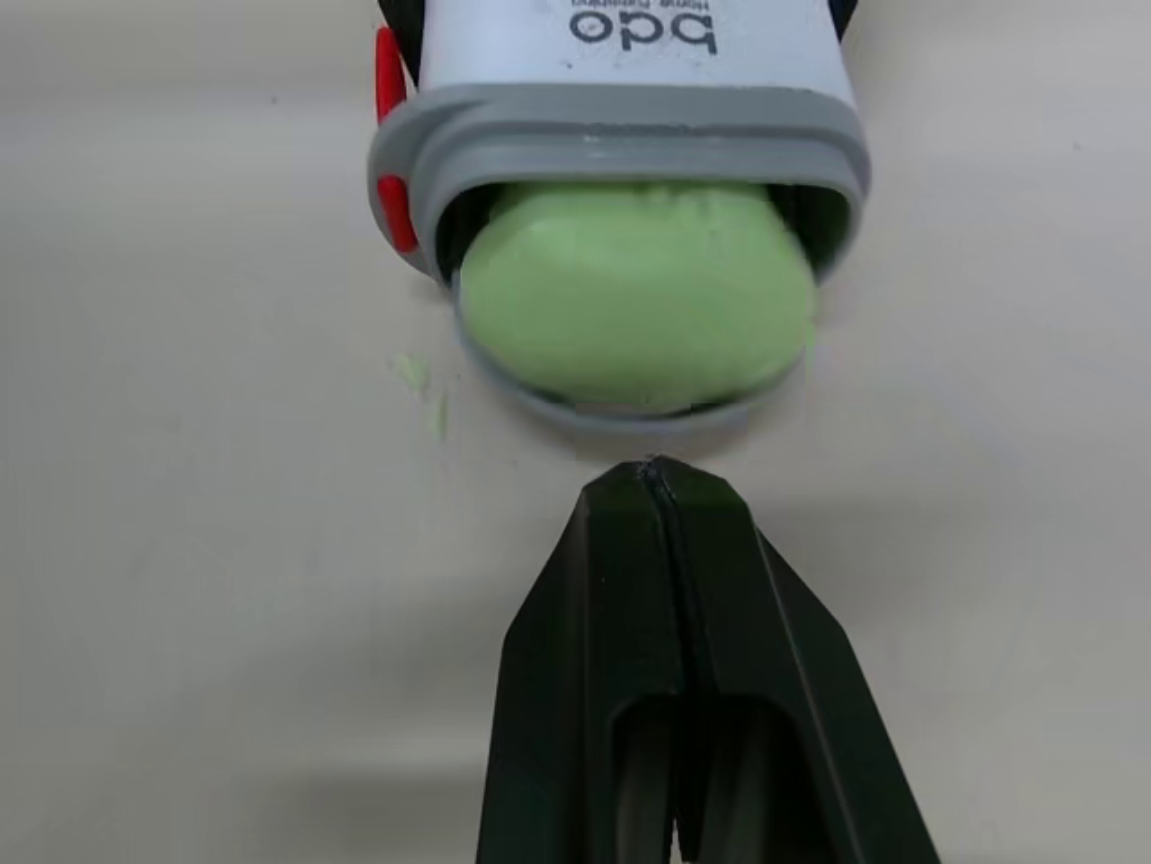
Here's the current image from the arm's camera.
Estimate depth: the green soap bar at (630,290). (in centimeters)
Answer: Somewhere near 9.4cm.
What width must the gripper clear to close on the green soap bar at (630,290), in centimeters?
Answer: roughly 3.3cm
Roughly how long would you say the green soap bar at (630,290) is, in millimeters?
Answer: 51mm end to end.
